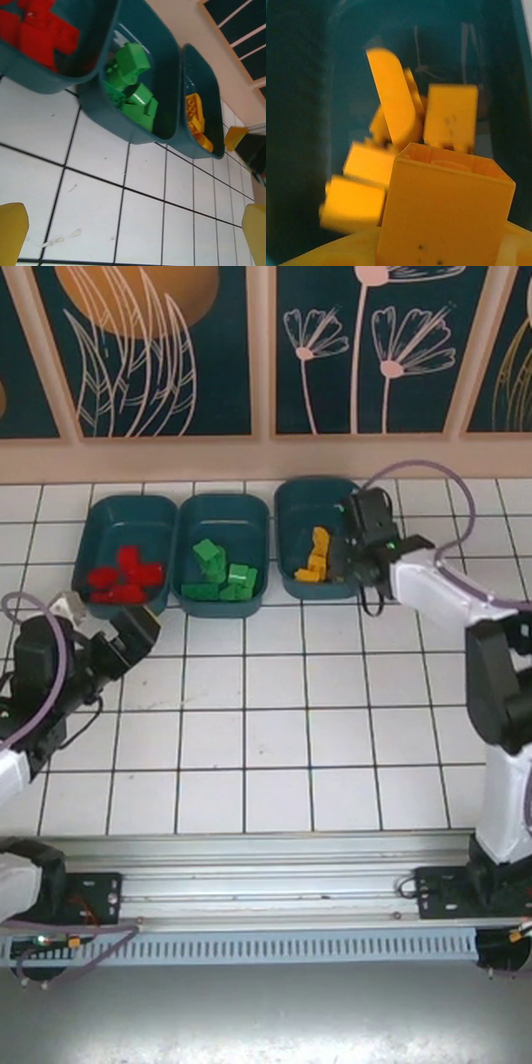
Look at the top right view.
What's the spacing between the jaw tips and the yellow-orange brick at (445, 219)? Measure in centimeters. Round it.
3
